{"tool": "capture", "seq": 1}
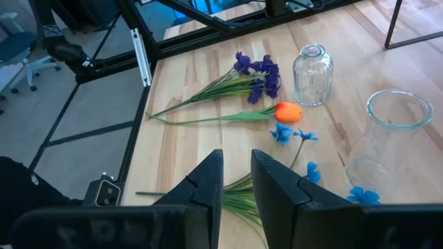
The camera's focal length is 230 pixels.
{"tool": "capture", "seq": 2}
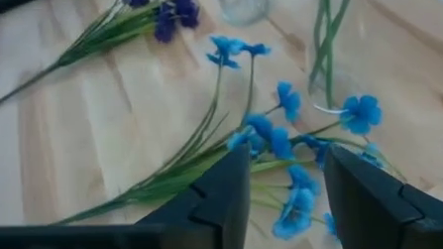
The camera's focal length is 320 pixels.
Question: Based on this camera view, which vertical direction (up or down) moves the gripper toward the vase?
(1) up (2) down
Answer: 1

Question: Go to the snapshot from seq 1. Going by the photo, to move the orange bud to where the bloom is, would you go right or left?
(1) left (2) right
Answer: 2

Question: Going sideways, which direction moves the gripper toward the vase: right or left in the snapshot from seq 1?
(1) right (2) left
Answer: 1

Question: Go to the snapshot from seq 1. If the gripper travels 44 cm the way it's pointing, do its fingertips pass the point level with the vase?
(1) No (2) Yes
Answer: 2

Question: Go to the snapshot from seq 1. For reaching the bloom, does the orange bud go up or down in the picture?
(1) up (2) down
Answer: 2

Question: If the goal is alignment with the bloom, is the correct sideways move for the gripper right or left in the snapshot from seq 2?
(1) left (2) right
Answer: 2

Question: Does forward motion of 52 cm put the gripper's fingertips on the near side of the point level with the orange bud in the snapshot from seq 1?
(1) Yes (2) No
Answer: 2

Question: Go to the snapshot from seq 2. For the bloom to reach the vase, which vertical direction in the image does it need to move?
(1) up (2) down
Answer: 1

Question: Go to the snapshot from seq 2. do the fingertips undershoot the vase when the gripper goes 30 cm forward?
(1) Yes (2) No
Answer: 2

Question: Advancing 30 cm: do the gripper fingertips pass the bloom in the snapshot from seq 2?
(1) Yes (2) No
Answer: 1

